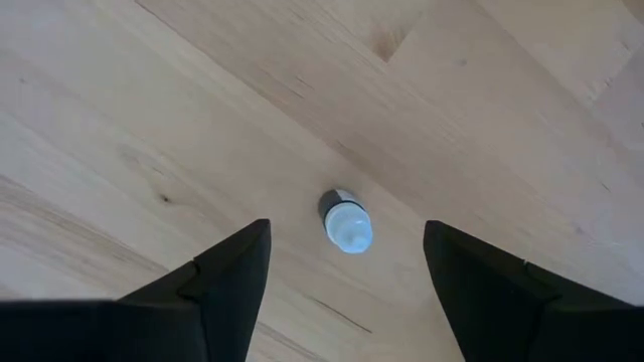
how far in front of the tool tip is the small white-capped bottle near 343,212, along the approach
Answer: 0.8 inches
